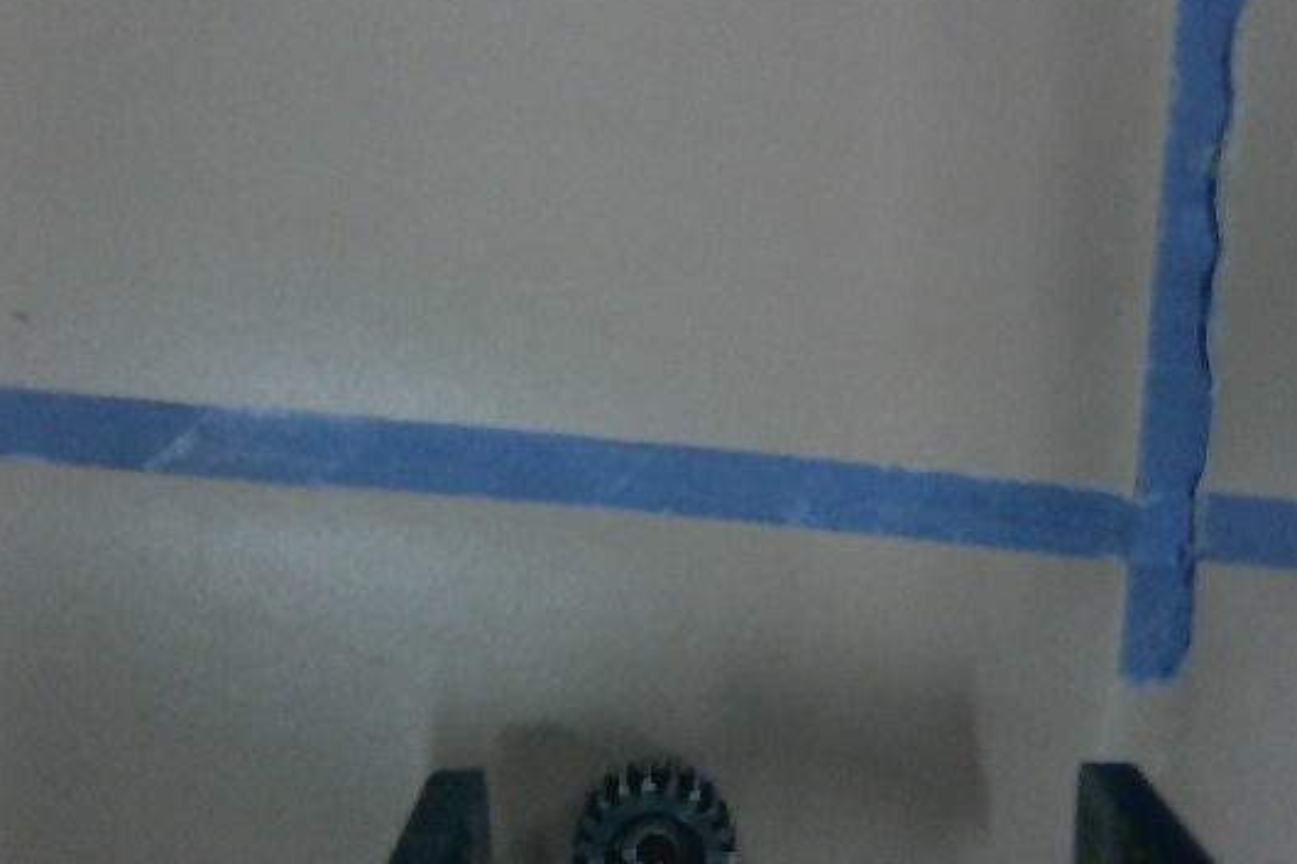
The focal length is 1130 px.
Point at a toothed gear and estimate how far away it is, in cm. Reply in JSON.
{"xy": [652, 840], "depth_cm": 15.5}
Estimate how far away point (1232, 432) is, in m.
0.162
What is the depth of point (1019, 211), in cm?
16.3
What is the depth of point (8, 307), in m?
0.162
